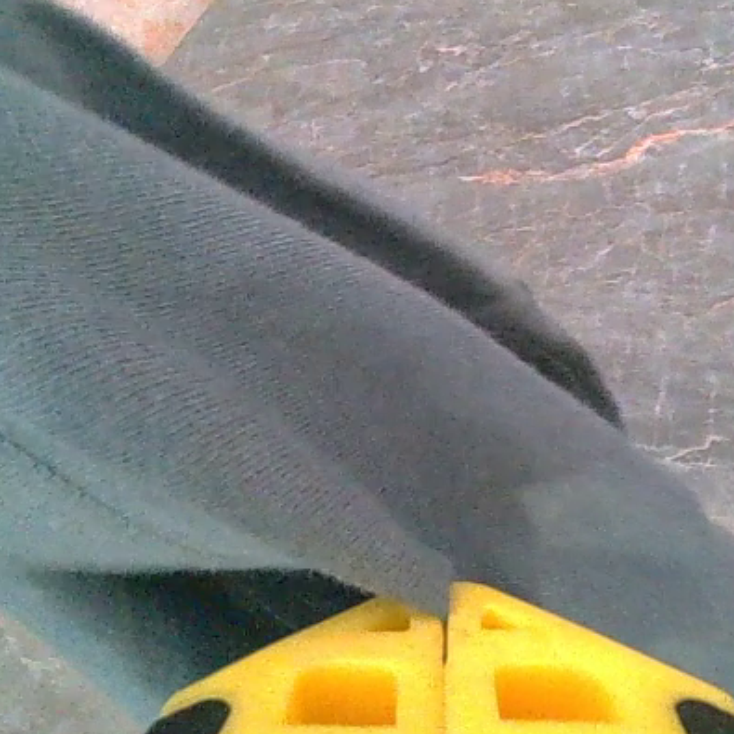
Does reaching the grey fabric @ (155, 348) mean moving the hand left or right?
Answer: Left
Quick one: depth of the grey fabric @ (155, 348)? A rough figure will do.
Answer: 3 inches
